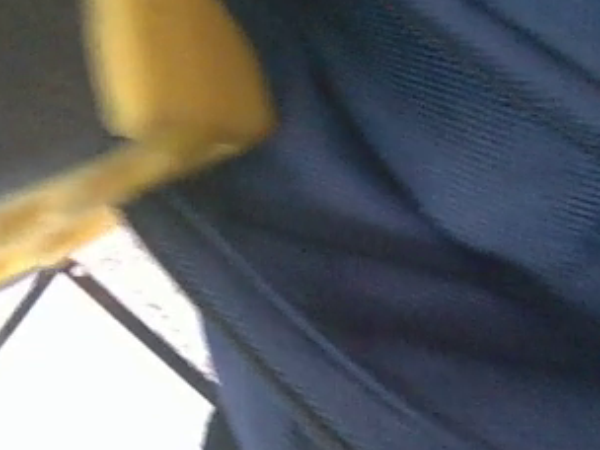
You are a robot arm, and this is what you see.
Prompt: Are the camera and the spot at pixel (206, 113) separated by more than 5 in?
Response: no

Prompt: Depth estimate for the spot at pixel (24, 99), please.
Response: about 7.7 cm

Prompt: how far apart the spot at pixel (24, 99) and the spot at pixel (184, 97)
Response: about 1.8 cm

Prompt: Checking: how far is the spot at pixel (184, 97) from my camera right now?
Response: about 9.0 cm

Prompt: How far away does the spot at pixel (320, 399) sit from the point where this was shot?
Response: about 9.3 cm

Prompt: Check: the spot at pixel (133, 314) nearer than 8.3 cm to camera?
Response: no

